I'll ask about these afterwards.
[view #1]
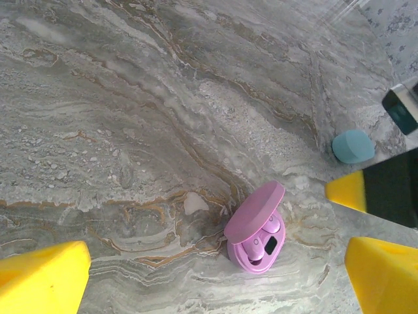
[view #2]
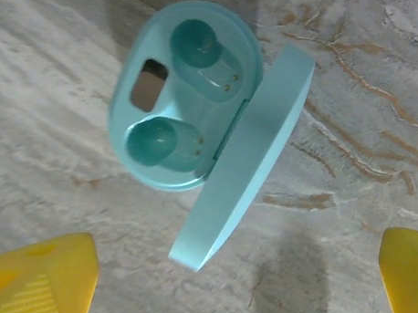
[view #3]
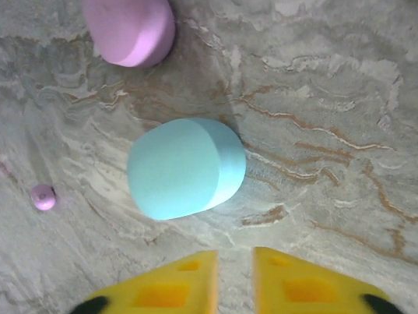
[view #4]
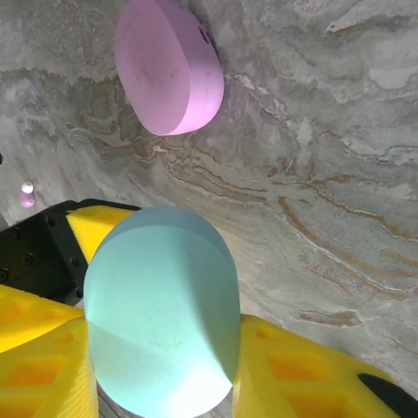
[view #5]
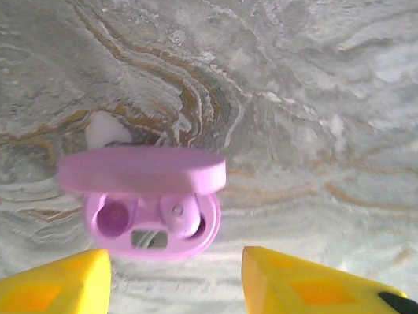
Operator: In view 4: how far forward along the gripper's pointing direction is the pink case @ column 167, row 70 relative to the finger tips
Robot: ~72 mm.
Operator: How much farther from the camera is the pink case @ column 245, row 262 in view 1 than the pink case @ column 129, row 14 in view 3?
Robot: 53 mm.
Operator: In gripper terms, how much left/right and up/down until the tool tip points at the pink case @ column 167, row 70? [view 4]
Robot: Right 2 mm, up 65 mm.
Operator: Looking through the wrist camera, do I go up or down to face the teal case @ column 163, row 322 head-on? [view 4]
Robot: Up.
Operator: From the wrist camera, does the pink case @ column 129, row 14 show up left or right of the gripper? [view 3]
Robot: Left.
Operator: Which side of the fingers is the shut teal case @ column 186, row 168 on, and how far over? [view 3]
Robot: Left 19 mm.
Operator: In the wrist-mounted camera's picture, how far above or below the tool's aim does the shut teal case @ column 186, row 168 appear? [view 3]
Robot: Up 12 mm.
